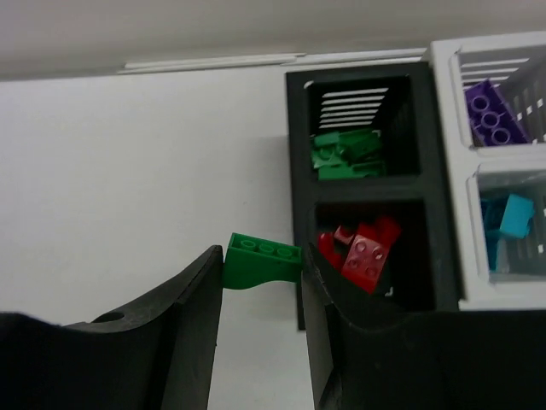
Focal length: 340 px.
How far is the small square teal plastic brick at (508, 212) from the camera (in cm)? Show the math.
True size ~ 3.4 cm
Opposite edges: (508, 196), (508, 237)
Size in the image = 237 - 196 = 41 px
Depth = focal length * true size / size in the image = 340 * 3.4 / 41 = 28.2 cm
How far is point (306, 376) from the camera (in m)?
0.34
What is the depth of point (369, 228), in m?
0.30
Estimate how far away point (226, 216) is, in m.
0.37
